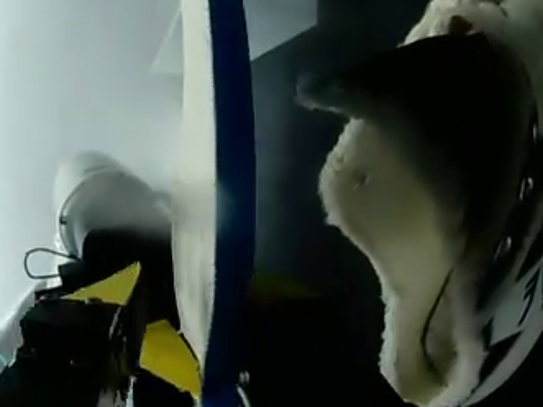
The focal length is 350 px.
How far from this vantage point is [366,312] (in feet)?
0.861

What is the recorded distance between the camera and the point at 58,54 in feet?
3.848

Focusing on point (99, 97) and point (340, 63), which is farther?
point (99, 97)

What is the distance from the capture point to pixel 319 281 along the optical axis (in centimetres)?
33.1

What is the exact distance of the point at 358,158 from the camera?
0.142m

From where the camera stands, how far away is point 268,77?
1.458ft

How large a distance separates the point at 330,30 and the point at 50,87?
137.3 centimetres

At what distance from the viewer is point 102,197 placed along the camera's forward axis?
0.807ft

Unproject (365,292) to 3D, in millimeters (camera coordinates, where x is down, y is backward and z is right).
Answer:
(73, -267, 77)

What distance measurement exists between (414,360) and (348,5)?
285 mm

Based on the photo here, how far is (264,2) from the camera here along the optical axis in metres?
0.301

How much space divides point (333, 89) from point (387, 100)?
13 millimetres

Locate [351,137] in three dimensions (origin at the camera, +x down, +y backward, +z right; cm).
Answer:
(-2.6, -13.9, 3.4)

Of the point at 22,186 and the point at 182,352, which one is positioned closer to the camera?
the point at 182,352

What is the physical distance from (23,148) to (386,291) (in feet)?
5.114

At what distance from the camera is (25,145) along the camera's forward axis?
47.76 inches

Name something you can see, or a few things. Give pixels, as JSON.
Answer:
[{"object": "insole", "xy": [209, 133]}]

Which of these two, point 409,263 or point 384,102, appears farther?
point 409,263
